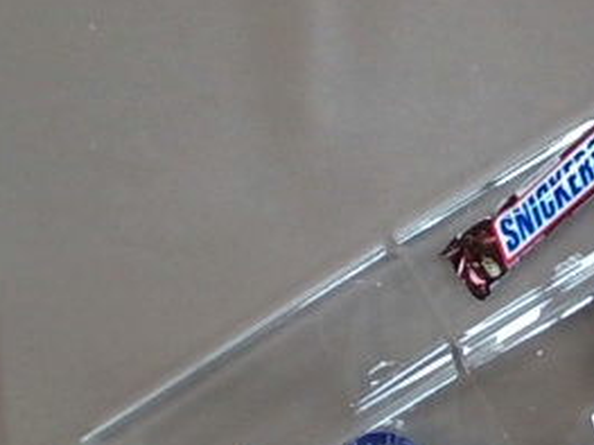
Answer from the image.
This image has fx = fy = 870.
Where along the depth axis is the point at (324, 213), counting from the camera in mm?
Roughly 576 mm

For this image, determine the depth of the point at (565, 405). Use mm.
Roughly 546 mm

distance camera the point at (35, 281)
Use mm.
Roughly 607 mm

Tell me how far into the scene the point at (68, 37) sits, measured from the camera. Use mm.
Roughly 606 mm

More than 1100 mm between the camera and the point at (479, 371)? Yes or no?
No

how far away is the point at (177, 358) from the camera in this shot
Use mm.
Roughly 590 mm

